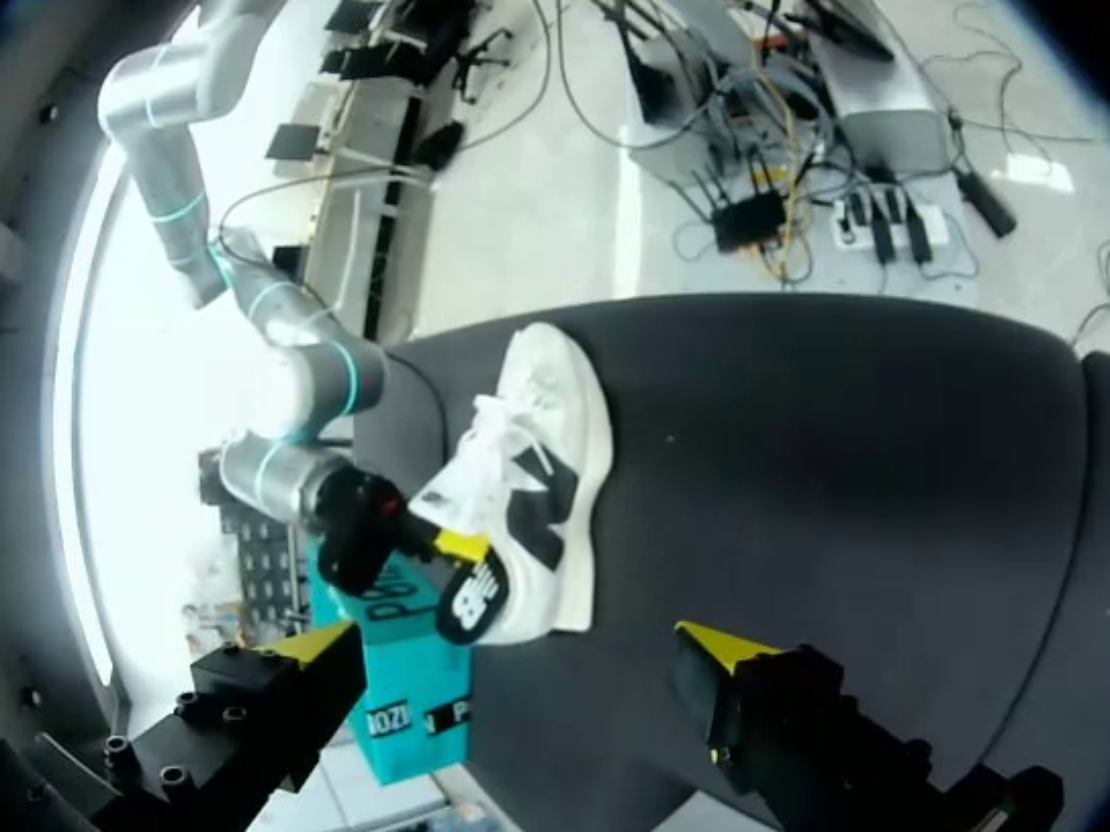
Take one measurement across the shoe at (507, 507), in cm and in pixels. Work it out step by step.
Physical span ≈ 27.8 cm
Edge pixels: (490, 642), (530, 326)
Span in pixels = √((530 - 490)² + (642 - 326)²) = 319 px
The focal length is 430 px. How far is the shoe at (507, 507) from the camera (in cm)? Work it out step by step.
Depth = focal length · physical span / span in pixels = 430 · 27.8 / 319 = 37.5 cm
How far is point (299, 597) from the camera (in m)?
2.669
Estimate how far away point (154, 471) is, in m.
2.306
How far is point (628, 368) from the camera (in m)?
0.350
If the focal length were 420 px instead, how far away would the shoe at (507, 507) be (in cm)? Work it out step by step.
Depth = focal length · physical span / span in pixels = 420 · 27.8 / 319 = 36.6 cm
